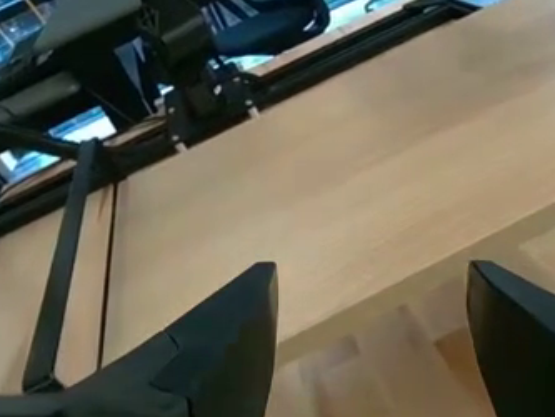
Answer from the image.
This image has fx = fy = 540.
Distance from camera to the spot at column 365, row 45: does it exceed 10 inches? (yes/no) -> yes
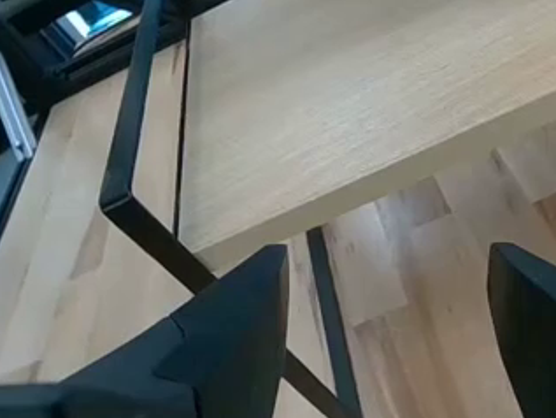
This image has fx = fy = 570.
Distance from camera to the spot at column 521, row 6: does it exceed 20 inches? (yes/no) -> no
